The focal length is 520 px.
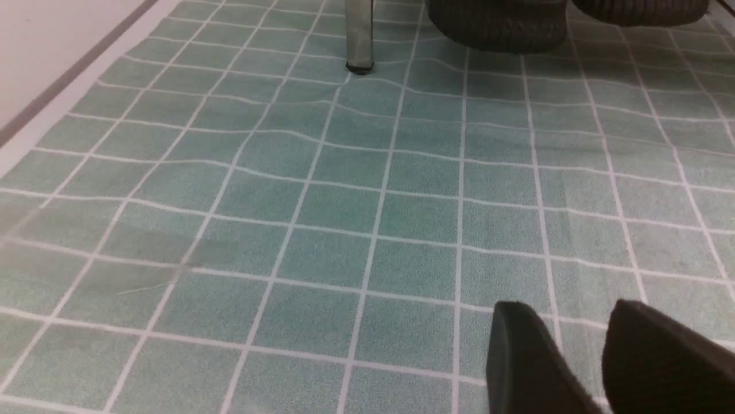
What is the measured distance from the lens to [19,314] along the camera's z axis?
25.0 cm

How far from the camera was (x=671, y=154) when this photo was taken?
1.156ft

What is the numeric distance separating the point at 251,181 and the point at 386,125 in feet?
0.349

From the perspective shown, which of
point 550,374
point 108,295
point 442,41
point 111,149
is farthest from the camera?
point 442,41

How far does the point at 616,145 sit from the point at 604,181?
0.044 metres

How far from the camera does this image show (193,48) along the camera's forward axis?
44.8 centimetres

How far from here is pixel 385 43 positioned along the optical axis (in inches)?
18.06

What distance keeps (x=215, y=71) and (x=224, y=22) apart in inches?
3.56

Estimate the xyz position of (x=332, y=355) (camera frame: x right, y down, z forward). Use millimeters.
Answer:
(-17, 65, 239)

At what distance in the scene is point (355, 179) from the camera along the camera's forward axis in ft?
1.074

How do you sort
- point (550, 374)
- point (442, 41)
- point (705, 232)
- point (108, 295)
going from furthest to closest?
point (442, 41)
point (705, 232)
point (108, 295)
point (550, 374)

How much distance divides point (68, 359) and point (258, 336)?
0.275 ft

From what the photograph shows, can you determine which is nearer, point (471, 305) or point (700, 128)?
point (471, 305)

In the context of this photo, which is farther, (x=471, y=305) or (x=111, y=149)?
(x=111, y=149)

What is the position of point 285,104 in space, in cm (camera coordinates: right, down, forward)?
(-6.3, -8.1, 38.7)

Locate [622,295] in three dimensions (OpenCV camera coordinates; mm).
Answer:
(129, 42, 268)

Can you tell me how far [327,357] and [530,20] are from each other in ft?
0.791

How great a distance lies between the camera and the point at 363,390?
0.745 ft

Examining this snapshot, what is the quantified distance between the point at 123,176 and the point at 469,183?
216mm

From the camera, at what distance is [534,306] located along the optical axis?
0.261 metres

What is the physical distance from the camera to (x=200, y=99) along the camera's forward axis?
39.0 cm

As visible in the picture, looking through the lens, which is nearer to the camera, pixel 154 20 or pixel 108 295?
pixel 108 295

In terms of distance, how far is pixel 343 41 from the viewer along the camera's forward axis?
18.16 inches
